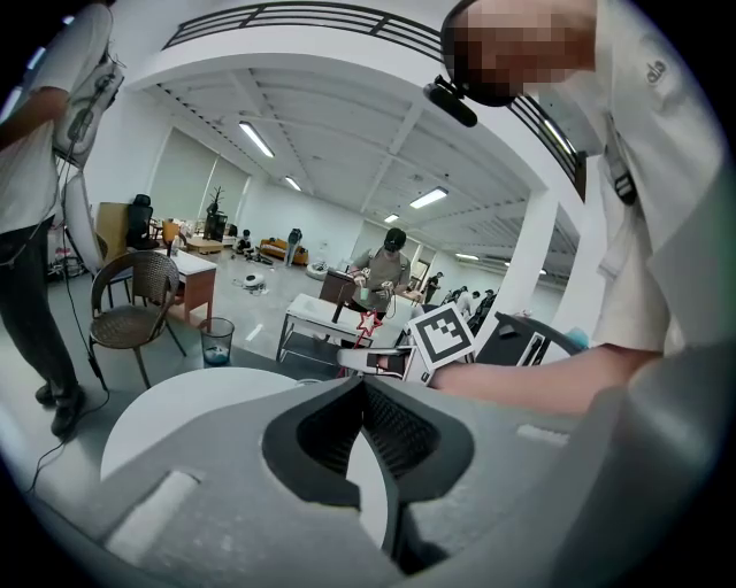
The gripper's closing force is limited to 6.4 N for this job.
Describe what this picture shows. A fisheye view past a dark gripper shows a bright, white-walled room with several people, tables, chairs and a black-and-white square marker.
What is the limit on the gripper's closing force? The closing force is limited to 6.4 N.
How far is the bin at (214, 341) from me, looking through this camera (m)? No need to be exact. 0.9 meters
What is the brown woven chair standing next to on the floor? The chair is next to a see-through bin.
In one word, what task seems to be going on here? Demonstration
